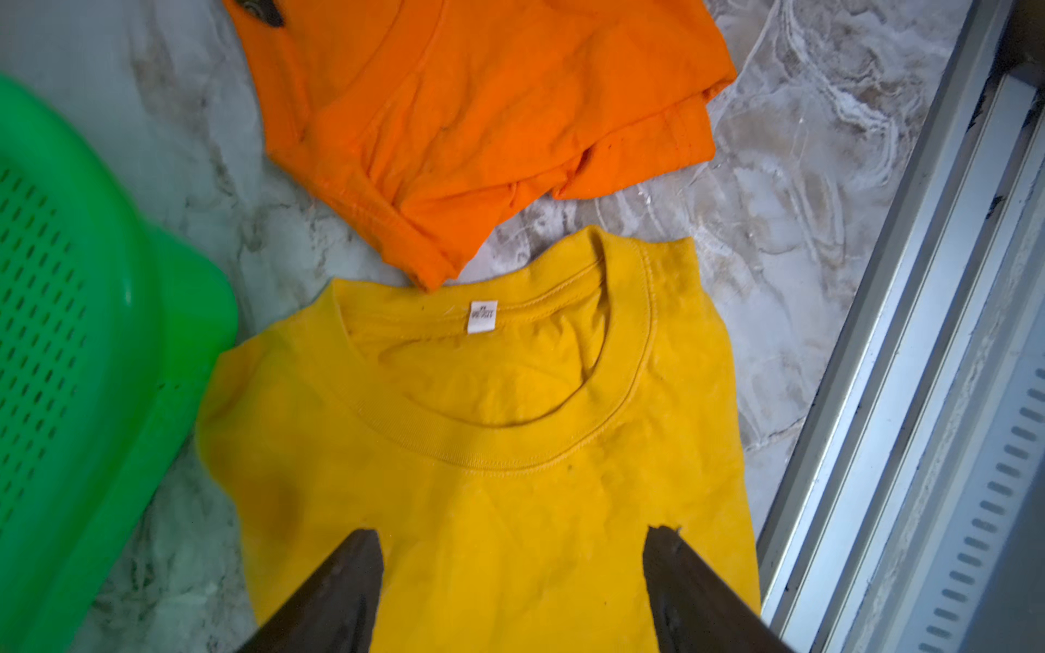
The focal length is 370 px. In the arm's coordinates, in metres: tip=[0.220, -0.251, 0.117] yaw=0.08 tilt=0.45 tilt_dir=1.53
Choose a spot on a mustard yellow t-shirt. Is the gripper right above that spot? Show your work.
Mustard yellow t-shirt: pixel (508, 453)
Going straight down, the gripper lands at: (508, 438)
Error right in the image ~ 0.000 m
Error up in the image ~ -0.007 m
Image right, in the arm's axes = (cos(yaw), sin(yaw)) = (cos(0.08), sin(0.08)) = (0.997, 0.080)
Image up, in the arm's axes = (-sin(yaw), cos(yaw)) = (-0.080, 0.997)
Move = error right * image right + error up * image up = 0.000 * (0.997, 0.080) + (-0.007) * (-0.080, 0.997) = (0.001, -0.007) m
New position = tip + move = (0.220, -0.251) + (0.001, -0.007) = (0.221, -0.258) m
Distance to move = sqrt(0.001**2 + (-0.007)**2) = 0.007 m
Lined up (within 0.02 m)? 0.007 < 0.02, so yes
